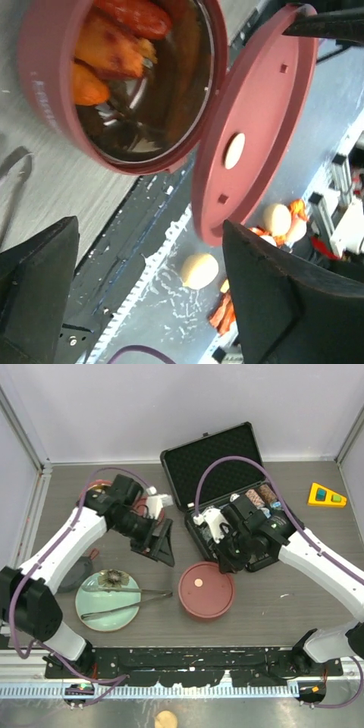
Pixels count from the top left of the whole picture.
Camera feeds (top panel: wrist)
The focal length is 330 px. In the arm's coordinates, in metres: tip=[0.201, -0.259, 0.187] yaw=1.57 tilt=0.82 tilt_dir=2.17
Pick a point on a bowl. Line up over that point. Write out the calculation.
Bowl: pixel (54, 91)
Going straight down, the gripper lands at: (24, 144)
Gap right in the picture ≈ 0.004 m
Gap up in the picture ≈ 0.047 m
Picture right, in the arm's axes = (cos(yaw), sin(yaw)) = (cos(1.57), sin(1.57)) = (0.001, 1.000)
Picture up, in the arm's axes = (-sin(yaw), cos(yaw)) = (-1.000, 0.001)
Move = gap right × picture right + gap up × picture up = 0.004 × (0.001, 1.000) + 0.047 × (-1.000, 0.001) = (-0.047, 0.004) m
Target = tip + move = (0.201, -0.259) + (-0.047, 0.004) = (0.154, -0.255) m
Distance to move = √((-0.047)² + 0.004²) = 0.047 m
Lined up before moving (within 0.02 m)? 0.047 ≥ 0.02, so no
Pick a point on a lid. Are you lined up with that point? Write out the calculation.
Lid: pixel (251, 137)
Going straight down, the gripper lands at: (24, 144)
Gap right in the picture ≈ 0.087 m
Gap up in the picture ≈ 0.021 m
Picture right, in the arm's axes = (cos(yaw), sin(yaw)) = (cos(1.57), sin(1.57)) = (0.001, 1.000)
Picture up, in the arm's axes = (-sin(yaw), cos(yaw)) = (-1.000, 0.001)
Move = gap right × picture right + gap up × picture up = 0.087 × (0.001, 1.000) + 0.021 × (-1.000, 0.001) = (-0.021, 0.087) m
Target = tip + move = (0.201, -0.259) + (-0.021, 0.087) = (0.180, -0.172) m
Distance to move = √((-0.021)² + 0.087²) = 0.089 m
Lined up (within 0.02 m)? 0.089 ≥ 0.02, so no
